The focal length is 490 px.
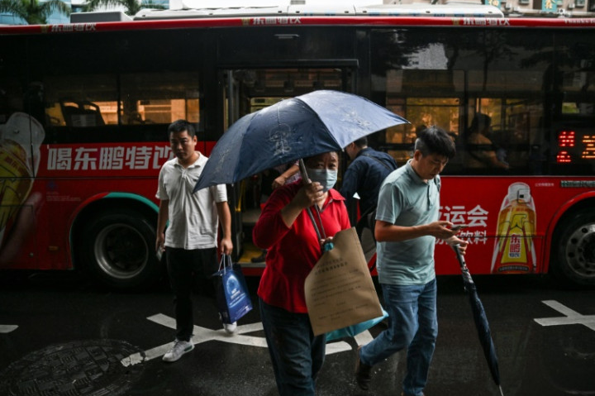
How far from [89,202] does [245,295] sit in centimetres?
278

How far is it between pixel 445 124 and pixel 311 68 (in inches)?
63.9

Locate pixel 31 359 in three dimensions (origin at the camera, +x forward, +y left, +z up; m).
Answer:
(4.09, 2.23, -1.35)

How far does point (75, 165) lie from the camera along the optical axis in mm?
5597

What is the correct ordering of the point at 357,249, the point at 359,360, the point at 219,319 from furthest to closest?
the point at 219,319, the point at 359,360, the point at 357,249

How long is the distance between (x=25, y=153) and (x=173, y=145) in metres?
2.84

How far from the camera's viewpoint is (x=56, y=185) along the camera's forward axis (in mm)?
5648

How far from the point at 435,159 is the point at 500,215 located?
3.08m

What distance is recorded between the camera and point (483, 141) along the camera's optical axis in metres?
5.49

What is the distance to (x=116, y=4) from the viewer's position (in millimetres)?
26910

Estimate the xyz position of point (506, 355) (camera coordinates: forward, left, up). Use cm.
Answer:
(407, -174, -132)

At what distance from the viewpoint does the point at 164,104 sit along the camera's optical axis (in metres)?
5.55

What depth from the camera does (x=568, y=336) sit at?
441cm

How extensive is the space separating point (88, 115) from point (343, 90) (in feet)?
9.57

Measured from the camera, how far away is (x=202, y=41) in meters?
5.48

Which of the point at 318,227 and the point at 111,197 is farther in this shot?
the point at 111,197

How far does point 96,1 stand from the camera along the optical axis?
26.5m

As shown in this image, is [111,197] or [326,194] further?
[111,197]

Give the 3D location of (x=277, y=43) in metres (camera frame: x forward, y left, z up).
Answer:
(5.43, 0.23, 1.72)

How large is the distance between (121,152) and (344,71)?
8.87 ft

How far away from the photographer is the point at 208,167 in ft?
7.50

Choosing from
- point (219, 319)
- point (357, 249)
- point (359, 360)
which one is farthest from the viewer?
point (219, 319)

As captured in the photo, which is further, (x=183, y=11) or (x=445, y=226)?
(x=183, y=11)
